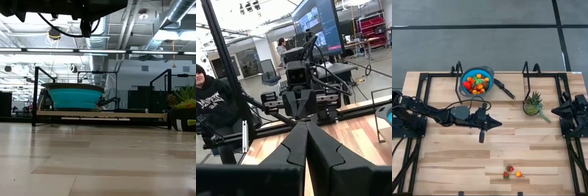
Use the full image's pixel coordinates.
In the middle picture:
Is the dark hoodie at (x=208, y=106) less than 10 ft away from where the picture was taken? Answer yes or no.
Yes
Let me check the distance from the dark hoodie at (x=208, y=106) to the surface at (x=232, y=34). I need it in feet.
13.0
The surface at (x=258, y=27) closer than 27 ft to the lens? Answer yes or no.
Yes
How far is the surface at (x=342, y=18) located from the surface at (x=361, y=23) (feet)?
1.9
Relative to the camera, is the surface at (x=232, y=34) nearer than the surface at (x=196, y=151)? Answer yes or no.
No
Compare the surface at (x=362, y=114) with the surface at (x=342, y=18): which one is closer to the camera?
surface at (x=362, y=114)
